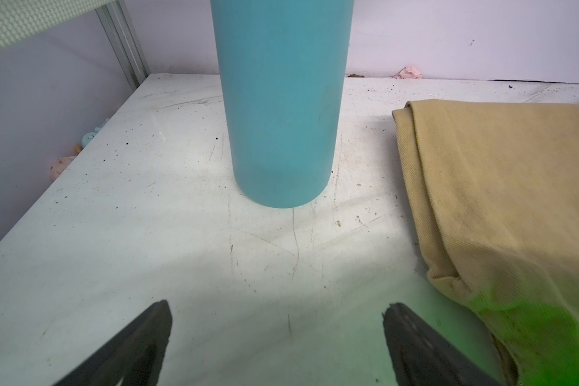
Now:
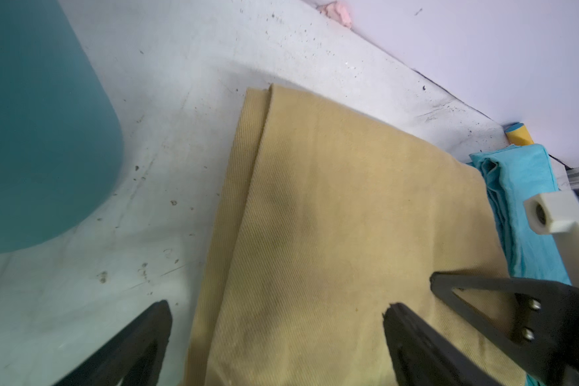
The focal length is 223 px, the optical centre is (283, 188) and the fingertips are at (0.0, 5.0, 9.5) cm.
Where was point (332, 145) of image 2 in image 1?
[465, 119]
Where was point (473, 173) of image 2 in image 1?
out of view
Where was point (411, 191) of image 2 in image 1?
[559, 137]
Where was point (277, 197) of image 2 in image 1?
[440, 151]
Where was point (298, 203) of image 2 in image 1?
[457, 151]
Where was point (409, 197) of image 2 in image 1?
[561, 142]
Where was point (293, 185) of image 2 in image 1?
[448, 142]
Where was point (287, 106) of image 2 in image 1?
[423, 106]
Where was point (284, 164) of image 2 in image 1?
[436, 134]
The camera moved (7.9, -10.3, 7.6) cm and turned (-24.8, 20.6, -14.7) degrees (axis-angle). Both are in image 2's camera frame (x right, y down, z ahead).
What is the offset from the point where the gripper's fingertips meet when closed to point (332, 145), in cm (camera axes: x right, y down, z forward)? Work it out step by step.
Same point in image 1: (465, 119)
Lens distortion: small
With the camera's turn undone = (465, 119) rotated by (24.8, -20.6, 14.7) degrees = (400, 64)
Shift in y = 64 - 145 = -81 px
Pixels from centre = 64 - 188 = -124 px
Depth = (focal length * move down - pixels from centre * move ahead) / shift = (223 * (-10.3) - (-124) * 7.6) / (-81) = (-2296.9 - (-942.4)) / (-81) = -1354.5 / (-81) = 16.7 cm
Right of the camera ≈ 3.8 cm
Down from the camera ≈ -3.1 cm
From the fingertips = (right, down, depth) - fingertips = (3.8, -3.1, 16.7) - (0.0, 5.0, 9.5) = (3.8, -8.1, 7.2) cm
Would the fingertips close on that exact spot? no
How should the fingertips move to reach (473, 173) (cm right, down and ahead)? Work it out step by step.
Same point in image 1: out of view, so can't triangulate
Depth ≈ 22.9 cm
Right of the camera ≈ 19.7 cm
Down from the camera ≈ -1.5 cm
From the fingertips = (right, down, depth) - fingertips = (19.7, -1.5, 22.9) - (0.0, 5.0, 9.5) = (19.7, -6.5, 13.4) cm
Would the fingertips close on that exact spot? no
